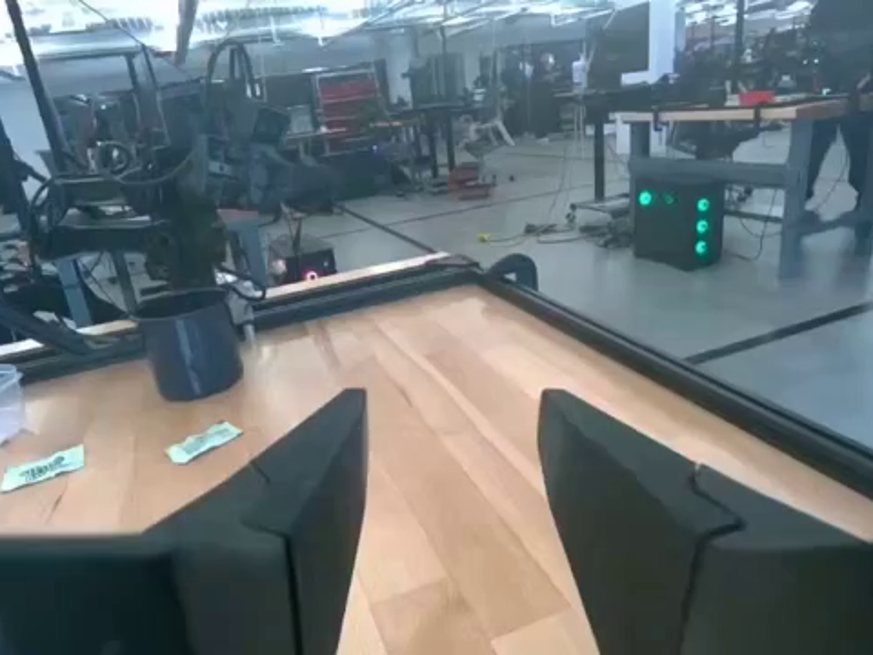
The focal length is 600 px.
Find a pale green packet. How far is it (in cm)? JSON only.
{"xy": [224, 433], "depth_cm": 51.6}
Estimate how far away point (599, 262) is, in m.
3.84
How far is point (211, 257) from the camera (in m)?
0.67
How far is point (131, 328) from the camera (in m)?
0.77
